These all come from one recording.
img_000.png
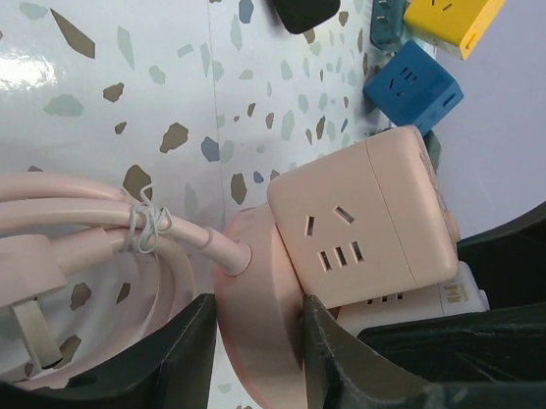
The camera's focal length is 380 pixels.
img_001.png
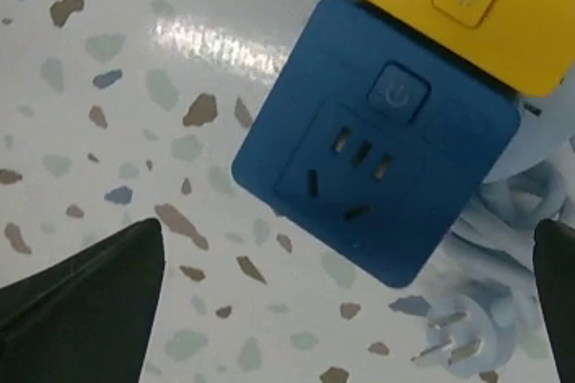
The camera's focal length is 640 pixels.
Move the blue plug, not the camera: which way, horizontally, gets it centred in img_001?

left

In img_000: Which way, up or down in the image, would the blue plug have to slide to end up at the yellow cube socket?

up

